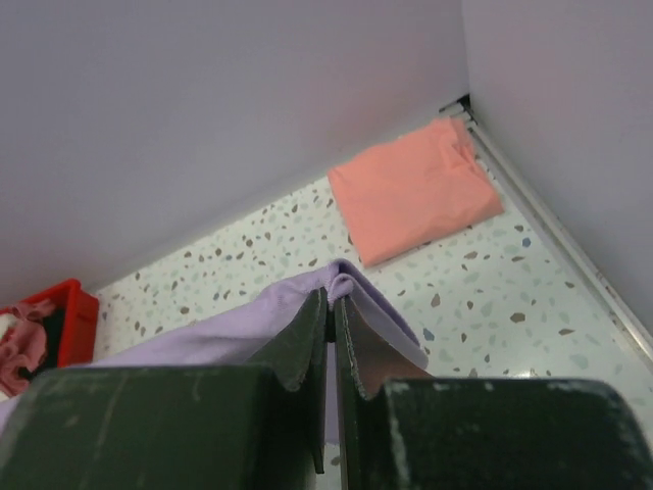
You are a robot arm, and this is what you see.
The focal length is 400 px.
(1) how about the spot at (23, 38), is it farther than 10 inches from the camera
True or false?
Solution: true
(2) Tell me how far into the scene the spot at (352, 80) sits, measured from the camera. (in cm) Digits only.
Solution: 67.8
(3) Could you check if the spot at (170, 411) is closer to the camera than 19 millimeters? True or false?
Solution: false
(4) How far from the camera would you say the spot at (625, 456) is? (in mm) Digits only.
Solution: 30
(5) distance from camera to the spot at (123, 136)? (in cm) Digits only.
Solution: 63.7
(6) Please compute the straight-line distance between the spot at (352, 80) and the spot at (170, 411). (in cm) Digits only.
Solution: 71.5
